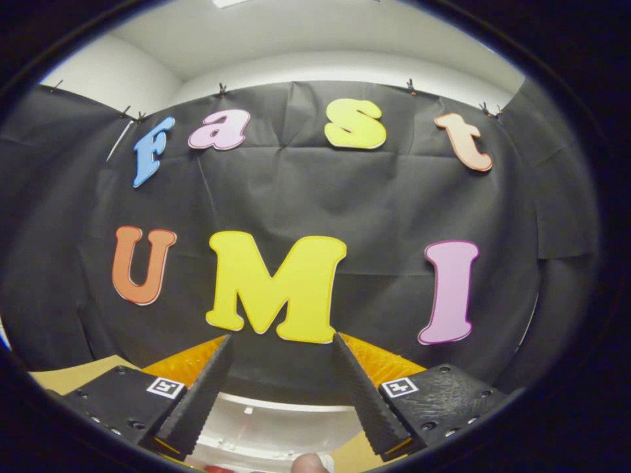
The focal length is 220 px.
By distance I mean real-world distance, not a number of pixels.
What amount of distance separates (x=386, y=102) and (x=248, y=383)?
1.139 m

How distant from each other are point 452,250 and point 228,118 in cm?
88.6

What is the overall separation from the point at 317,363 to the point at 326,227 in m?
0.399

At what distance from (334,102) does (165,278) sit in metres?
0.875

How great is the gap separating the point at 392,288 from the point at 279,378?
407mm

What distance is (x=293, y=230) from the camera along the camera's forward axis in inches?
20.34

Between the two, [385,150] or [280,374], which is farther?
[385,150]

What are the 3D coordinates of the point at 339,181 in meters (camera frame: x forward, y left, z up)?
(0.542, -0.067, 0.166)

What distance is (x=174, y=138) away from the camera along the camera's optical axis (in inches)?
24.80

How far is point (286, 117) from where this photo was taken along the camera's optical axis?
0.606 meters

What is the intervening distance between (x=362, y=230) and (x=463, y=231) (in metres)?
0.289

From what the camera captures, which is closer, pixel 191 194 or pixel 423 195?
pixel 423 195

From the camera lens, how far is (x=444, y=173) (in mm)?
504

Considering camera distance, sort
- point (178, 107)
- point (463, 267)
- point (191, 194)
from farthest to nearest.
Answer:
1. point (178, 107)
2. point (191, 194)
3. point (463, 267)

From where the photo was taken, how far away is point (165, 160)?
0.606m

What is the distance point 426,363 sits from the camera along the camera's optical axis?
1.335 feet

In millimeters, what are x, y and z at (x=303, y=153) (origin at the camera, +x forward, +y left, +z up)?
(568, 27, 275)

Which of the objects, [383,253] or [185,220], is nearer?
[383,253]

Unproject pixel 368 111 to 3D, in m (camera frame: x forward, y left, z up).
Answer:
(0.582, -0.198, 0.482)

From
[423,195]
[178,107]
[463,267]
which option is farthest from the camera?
[178,107]

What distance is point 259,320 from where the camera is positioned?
47.7 cm

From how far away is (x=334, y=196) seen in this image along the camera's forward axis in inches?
21.03

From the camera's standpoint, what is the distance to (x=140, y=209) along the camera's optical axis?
0.567 m
